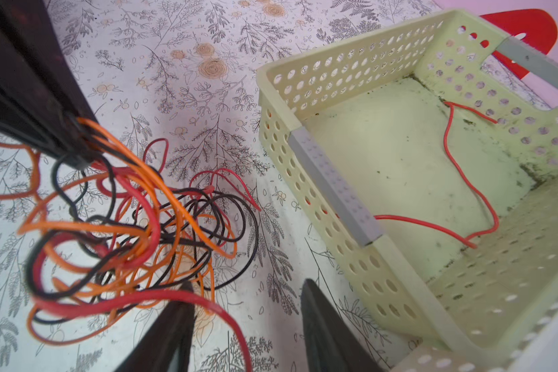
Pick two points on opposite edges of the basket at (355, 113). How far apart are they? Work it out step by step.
Real span ≈ 28.1 cm
Opposite edges: (414, 19), (414, 335)
Apparent span = 335 - 19 = 316 px
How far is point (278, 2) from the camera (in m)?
0.409
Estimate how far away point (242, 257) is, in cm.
19.3
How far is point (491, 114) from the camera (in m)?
0.271
